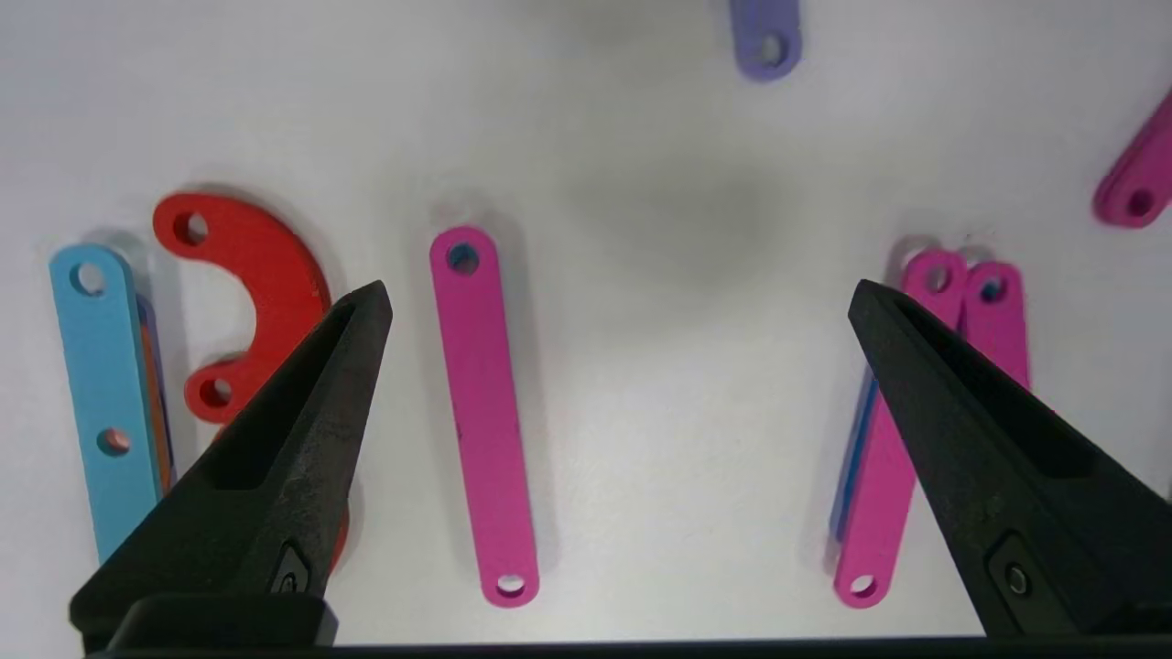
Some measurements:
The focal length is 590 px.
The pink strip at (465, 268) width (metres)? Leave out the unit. 0.020
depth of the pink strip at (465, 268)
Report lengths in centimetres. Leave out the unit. 17.9
